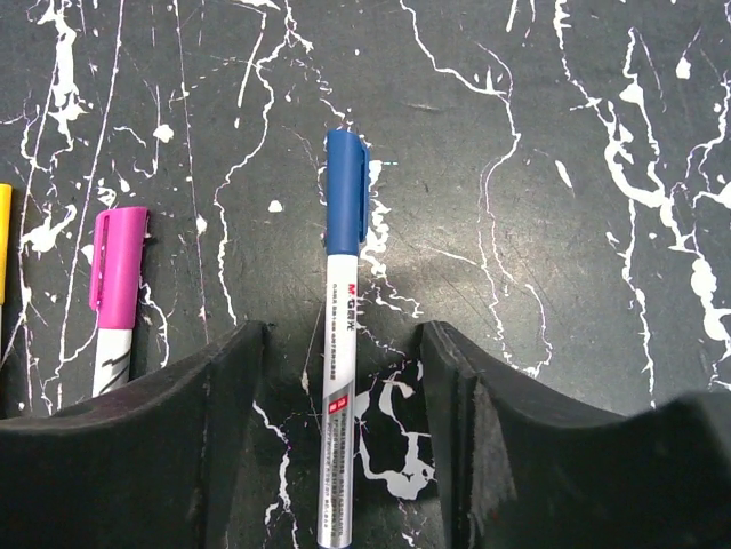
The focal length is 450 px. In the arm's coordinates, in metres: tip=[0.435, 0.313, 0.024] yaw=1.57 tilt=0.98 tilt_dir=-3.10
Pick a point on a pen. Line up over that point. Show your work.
Pen: at (120, 229)
Going straight down, the gripper lands at: (341, 329)
Error right in the image ≈ -0.071 m
Error up in the image ≈ 0.032 m
Image right, in the arm's axes = (cos(yaw), sin(yaw)) = (cos(1.57), sin(1.57)) = (0.001, 1.000)
Image up, in the arm's axes = (-sin(yaw), cos(yaw)) = (-1.000, 0.001)
Move = error right × image right + error up × image up = -0.071 × (0.001, 1.000) + 0.032 × (-1.000, 0.001) = (-0.032, -0.071) m
New position = tip + move = (0.435, 0.313) + (-0.032, -0.071) = (0.403, 0.242) m
Distance to move = √((-0.032)² + (-0.071)²) = 0.078 m
Lined up before the move (within 0.02 m)? 0.078 ≥ 0.02, so no
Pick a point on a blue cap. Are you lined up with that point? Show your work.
Blue cap: at (348, 157)
Going straight down, the gripper lands at: (341, 329)
Error right in the image ≈ 0.003 m
Error up in the image ≈ 0.056 m
Image right, in the arm's axes = (cos(yaw), sin(yaw)) = (cos(1.57), sin(1.57)) = (0.001, 1.000)
Image up, in the arm's axes = (-sin(yaw), cos(yaw)) = (-1.000, 0.001)
Move = error right × image right + error up × image up = 0.003 × (0.001, 1.000) + 0.056 × (-1.000, 0.001) = (-0.056, 0.003) m
New position = tip + move = (0.435, 0.313) + (-0.056, 0.003) = (0.379, 0.316) m
Distance to move = √((-0.056)² + 0.003²) = 0.056 m
Lined up (within 0.02 m)? 0.056 ≥ 0.02, so no
